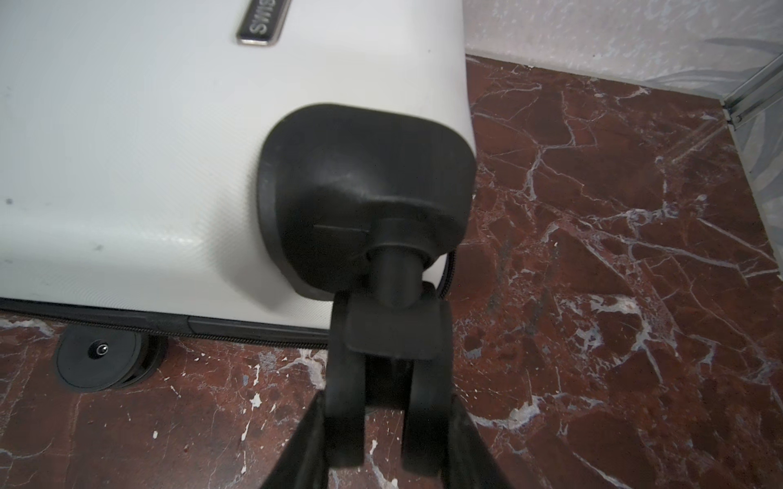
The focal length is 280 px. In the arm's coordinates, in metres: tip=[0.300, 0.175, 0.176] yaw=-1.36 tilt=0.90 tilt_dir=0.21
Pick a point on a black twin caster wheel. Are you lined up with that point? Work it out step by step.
Black twin caster wheel: pixel (425, 393)
Spot straight below the gripper: (378, 404)
Error right in the image ≈ 0.012 m
Error up in the image ≈ 0.004 m
Image right, in the arm's axes = (cos(yaw), sin(yaw)) = (cos(-1.36), sin(-1.36)) = (0.209, -0.978)
Image up, in the arm's axes = (-sin(yaw), cos(yaw)) = (0.978, 0.209)
Move = error right × image right + error up × image up = 0.012 × (0.209, -0.978) + 0.004 × (0.978, 0.209) = (0.006, -0.011) m
Goal = tip + move = (0.300, 0.175) + (0.006, -0.011) = (0.306, 0.164) m
Distance to move = √(0.006² + (-0.011)²) = 0.013 m
Lined up (within 0.02 m)? 0.013 < 0.02, so yes
